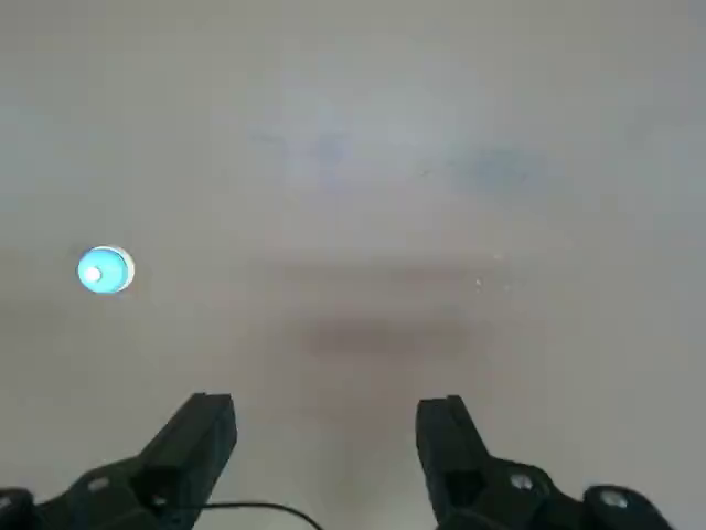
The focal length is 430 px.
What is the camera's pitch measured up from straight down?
10 deg
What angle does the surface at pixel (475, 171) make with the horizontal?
0 deg
